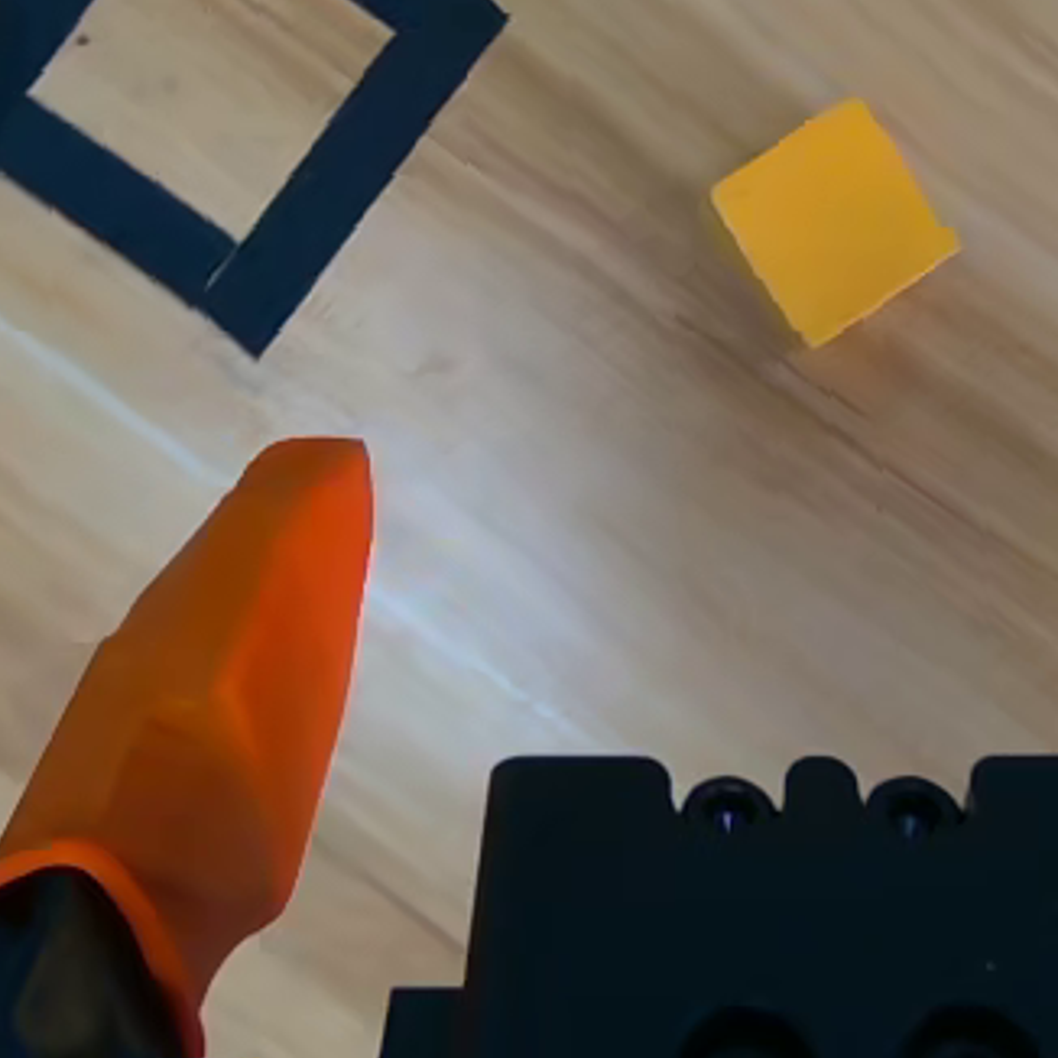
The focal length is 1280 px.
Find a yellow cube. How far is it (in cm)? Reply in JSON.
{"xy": [829, 219], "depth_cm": 26.6}
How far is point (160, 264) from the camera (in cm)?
30.3
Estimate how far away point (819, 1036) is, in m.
0.066
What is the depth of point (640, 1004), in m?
0.068
